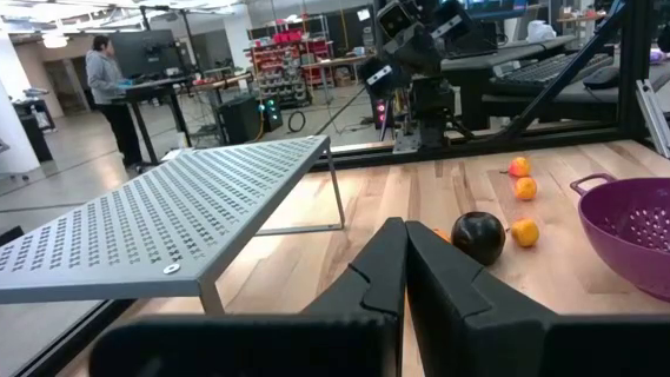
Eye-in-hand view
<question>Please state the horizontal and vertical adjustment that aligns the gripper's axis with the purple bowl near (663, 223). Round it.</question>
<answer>11 inches right and 5 inches down.</answer>
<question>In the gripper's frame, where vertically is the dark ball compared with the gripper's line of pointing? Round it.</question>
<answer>6 inches down.</answer>
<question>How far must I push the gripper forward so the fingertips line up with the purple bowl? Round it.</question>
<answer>10 inches.</answer>
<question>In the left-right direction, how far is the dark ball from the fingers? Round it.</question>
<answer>4 inches right.</answer>
